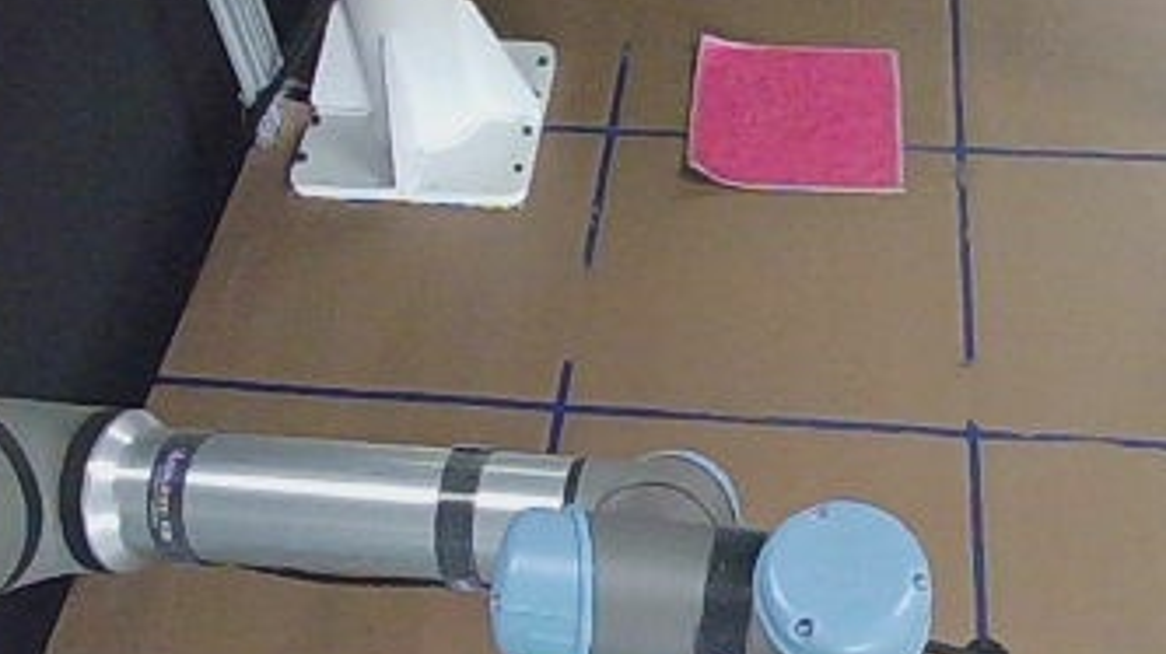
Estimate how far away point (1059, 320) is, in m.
1.32
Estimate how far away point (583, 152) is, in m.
1.46
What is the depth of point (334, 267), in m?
1.35
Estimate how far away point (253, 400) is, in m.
1.26
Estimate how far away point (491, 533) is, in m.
0.70
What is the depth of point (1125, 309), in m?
1.33
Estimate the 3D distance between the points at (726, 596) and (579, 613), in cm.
6.5
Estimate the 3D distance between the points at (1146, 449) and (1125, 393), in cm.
6.8
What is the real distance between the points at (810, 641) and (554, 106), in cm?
110.3
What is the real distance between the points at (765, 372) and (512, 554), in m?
0.73
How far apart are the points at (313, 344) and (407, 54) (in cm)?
31.6
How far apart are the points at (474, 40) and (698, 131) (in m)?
0.27
